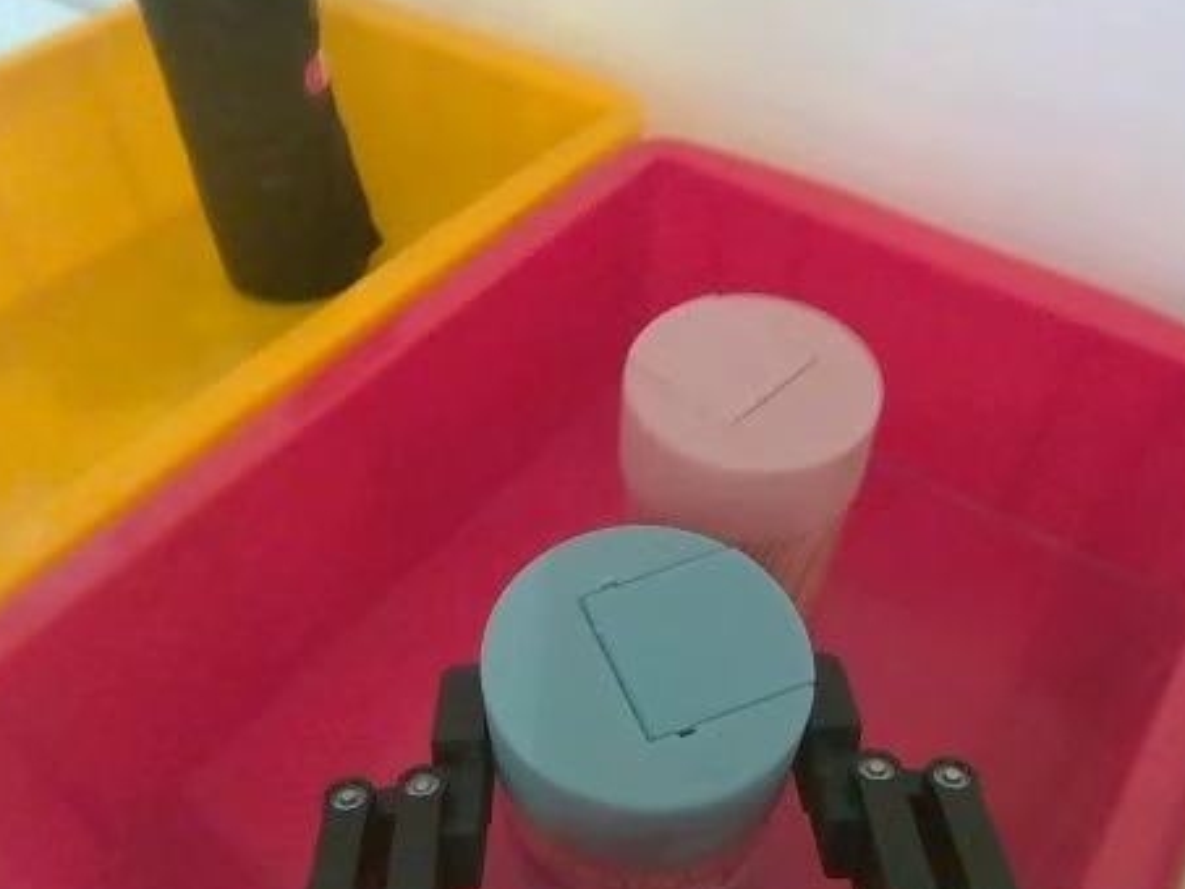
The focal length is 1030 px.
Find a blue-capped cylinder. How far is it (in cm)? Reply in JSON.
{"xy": [647, 670], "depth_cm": 15.3}
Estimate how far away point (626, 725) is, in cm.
14.8
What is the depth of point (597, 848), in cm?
15.0
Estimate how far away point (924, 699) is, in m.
0.241
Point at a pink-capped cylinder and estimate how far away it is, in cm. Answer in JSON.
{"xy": [752, 406], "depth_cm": 19.0}
